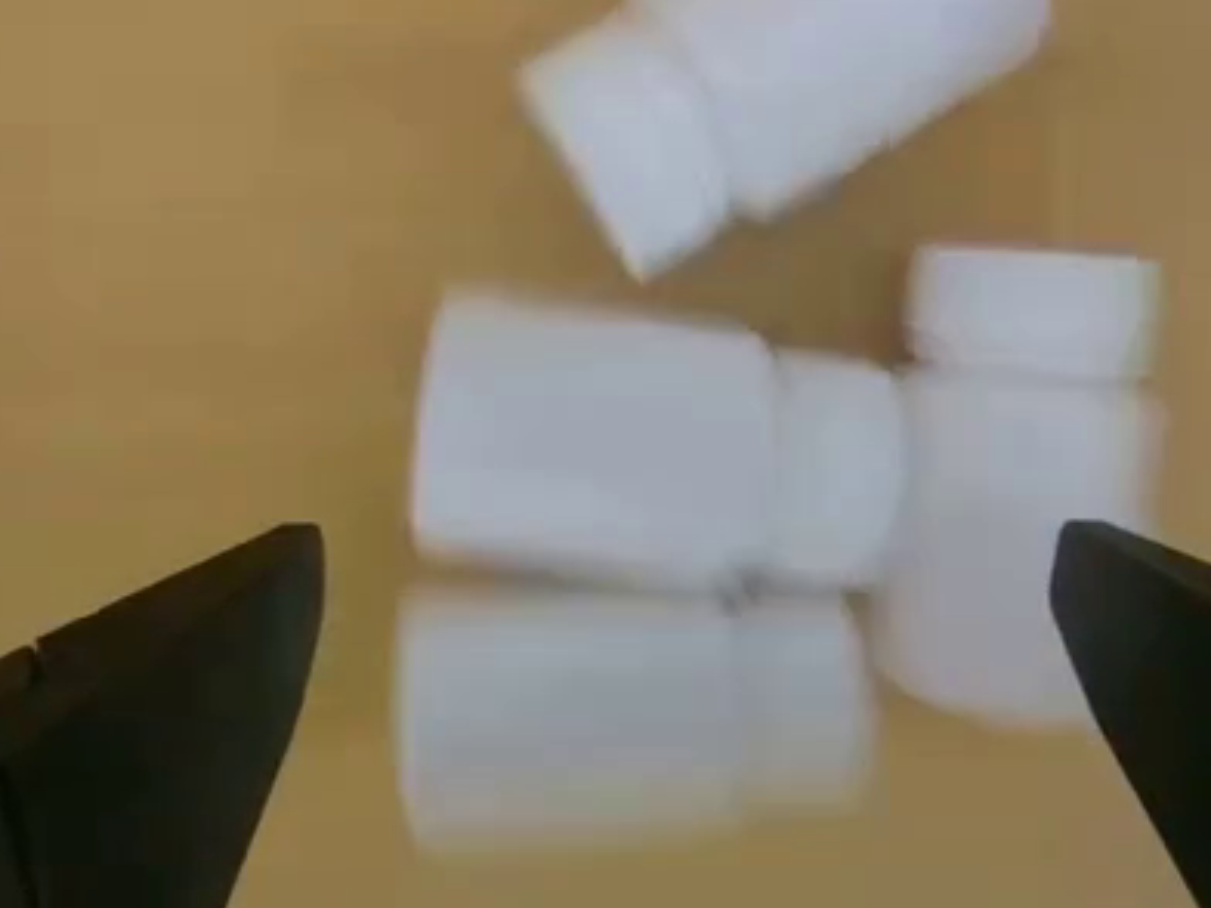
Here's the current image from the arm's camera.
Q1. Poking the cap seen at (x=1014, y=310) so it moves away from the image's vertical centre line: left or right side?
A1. left

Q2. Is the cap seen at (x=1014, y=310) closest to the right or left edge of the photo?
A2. right

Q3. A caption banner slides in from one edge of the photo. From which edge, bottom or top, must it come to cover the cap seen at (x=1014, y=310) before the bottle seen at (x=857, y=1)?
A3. bottom

